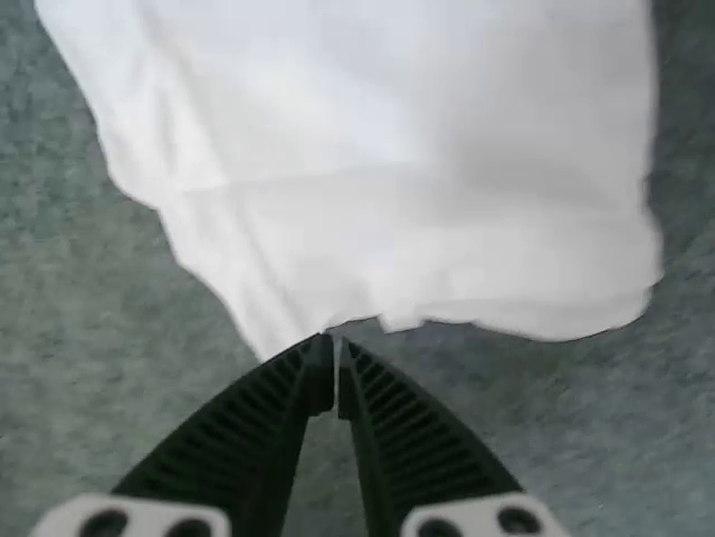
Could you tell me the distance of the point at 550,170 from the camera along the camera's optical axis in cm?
18.2

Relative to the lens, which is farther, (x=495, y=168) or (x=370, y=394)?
(x=495, y=168)

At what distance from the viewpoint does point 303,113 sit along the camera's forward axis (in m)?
0.176

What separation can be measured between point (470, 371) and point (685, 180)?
0.110m

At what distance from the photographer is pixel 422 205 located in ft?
0.619

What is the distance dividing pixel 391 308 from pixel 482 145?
72 millimetres

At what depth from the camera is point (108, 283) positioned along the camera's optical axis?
8.14 inches

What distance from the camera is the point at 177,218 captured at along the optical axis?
19.4 cm

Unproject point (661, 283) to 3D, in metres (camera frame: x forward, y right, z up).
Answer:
(0.199, 0.115, -0.006)

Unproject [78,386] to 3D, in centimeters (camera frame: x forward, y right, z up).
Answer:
(23.0, -13.1, -5.3)

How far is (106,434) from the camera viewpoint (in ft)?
0.790

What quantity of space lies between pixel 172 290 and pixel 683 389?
22.3 centimetres

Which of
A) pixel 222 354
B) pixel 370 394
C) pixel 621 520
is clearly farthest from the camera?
pixel 621 520

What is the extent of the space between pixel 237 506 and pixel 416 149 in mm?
134

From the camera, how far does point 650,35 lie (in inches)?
6.47

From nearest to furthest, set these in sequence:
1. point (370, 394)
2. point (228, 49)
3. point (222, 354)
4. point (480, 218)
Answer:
point (370, 394) → point (228, 49) → point (480, 218) → point (222, 354)

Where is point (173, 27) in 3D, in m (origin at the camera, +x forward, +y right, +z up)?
(0.166, -0.064, 0.079)

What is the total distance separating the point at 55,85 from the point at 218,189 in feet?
0.210

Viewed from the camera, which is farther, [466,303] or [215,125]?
[466,303]

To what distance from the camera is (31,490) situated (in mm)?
258

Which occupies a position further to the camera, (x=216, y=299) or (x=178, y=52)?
(x=216, y=299)

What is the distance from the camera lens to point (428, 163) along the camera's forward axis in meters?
0.182

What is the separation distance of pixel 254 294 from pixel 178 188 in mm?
50
